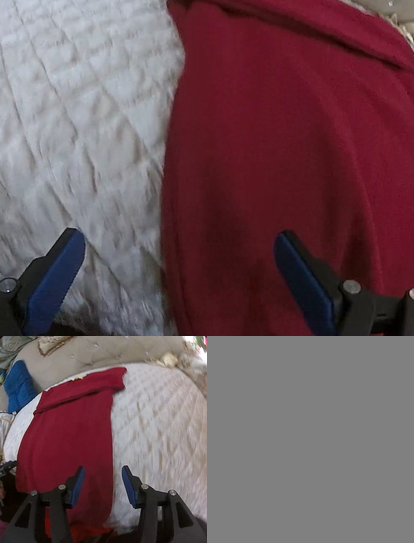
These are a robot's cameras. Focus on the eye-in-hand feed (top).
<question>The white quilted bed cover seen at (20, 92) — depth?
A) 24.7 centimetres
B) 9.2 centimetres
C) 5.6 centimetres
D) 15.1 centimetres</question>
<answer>D</answer>
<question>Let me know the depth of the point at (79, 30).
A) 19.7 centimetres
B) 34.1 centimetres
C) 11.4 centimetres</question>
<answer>A</answer>
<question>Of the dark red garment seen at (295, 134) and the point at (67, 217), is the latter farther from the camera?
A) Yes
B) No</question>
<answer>B</answer>
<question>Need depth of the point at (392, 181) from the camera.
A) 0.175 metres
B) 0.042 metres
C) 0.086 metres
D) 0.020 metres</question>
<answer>A</answer>
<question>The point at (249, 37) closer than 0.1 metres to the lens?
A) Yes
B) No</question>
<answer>B</answer>
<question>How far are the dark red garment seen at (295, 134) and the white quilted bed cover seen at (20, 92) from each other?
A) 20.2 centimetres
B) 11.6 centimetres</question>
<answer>A</answer>
